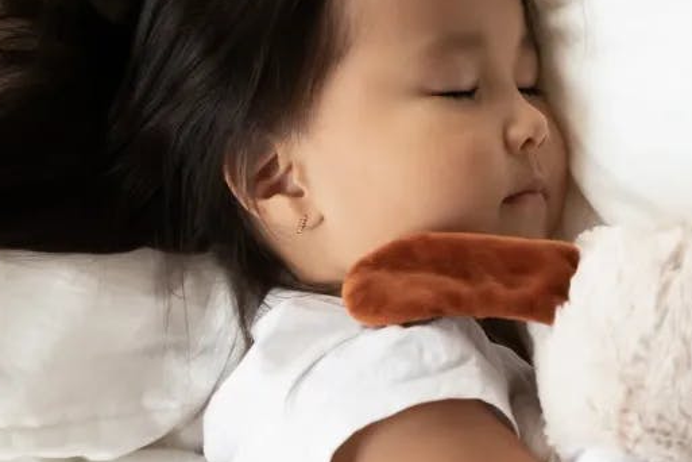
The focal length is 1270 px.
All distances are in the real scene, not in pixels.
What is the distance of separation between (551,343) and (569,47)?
0.31m

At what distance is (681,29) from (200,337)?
383mm

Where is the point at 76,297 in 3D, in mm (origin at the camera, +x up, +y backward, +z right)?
(-45, -867, -177)

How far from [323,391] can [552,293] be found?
196 millimetres

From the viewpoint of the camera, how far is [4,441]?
840 mm

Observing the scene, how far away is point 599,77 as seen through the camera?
842mm

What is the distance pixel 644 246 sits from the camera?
1.94 feet

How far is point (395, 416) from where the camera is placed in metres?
0.73

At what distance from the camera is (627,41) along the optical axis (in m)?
0.82

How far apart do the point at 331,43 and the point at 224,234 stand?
17 centimetres

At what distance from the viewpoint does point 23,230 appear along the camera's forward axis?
0.91 m

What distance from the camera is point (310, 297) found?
848mm

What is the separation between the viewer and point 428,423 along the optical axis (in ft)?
2.37

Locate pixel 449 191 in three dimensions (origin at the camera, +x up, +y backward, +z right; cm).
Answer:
(2, -80, 7)

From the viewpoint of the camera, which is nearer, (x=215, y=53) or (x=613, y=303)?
(x=613, y=303)

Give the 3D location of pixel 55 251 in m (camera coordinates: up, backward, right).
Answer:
(-0.02, -0.90, -0.20)

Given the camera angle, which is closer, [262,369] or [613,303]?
[613,303]

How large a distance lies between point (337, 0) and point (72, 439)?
0.34m

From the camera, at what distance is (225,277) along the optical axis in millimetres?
919

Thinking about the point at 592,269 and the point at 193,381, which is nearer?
the point at 592,269

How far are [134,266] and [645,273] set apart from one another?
17.3 inches
